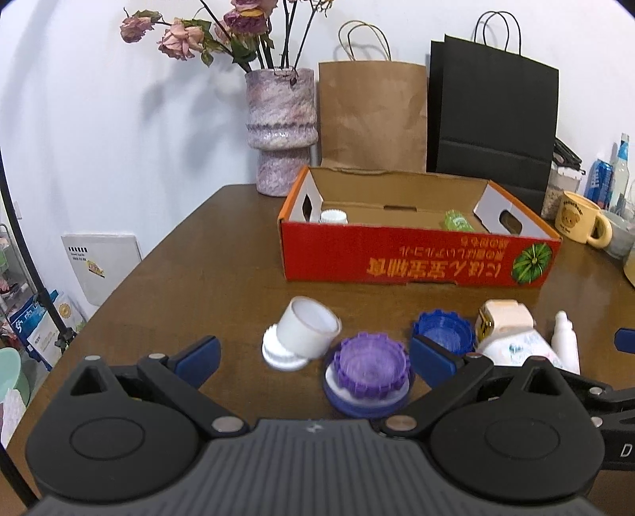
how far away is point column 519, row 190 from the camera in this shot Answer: Approximately 0.461 m
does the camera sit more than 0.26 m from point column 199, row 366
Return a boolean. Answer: False
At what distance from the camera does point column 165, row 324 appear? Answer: Approximately 0.257 m
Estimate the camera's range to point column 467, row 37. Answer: Approximately 0.407 m
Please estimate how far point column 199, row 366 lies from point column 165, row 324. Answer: Approximately 0.172 m
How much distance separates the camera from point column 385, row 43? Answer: Approximately 0.451 m
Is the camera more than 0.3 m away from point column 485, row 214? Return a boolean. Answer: True
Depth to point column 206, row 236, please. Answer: Approximately 0.410 m
